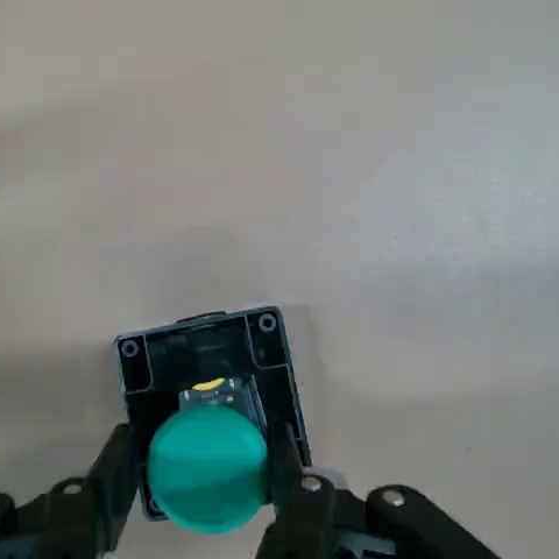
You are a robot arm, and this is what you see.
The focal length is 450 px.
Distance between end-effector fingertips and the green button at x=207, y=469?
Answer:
roughly 1.6 cm
